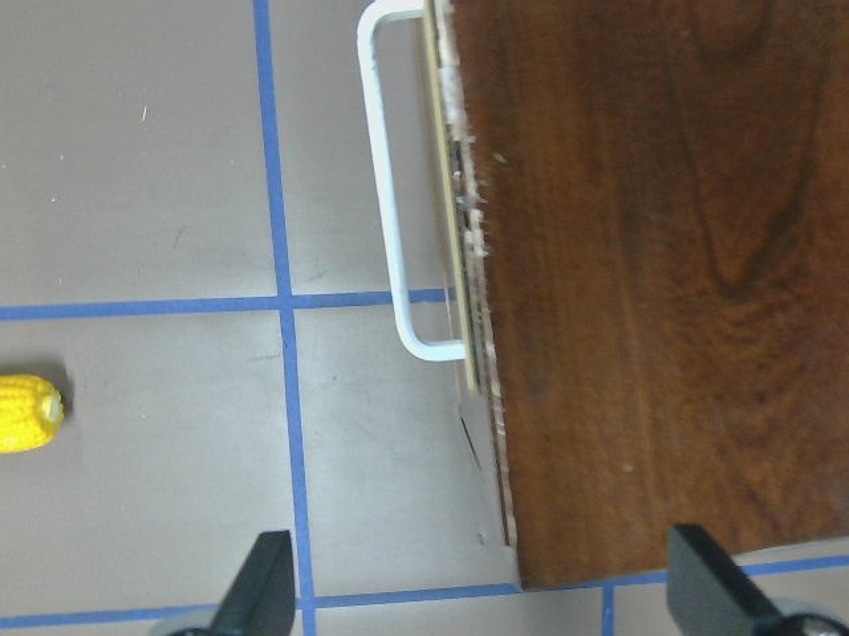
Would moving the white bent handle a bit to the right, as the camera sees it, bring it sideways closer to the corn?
no
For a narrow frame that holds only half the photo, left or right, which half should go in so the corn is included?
left
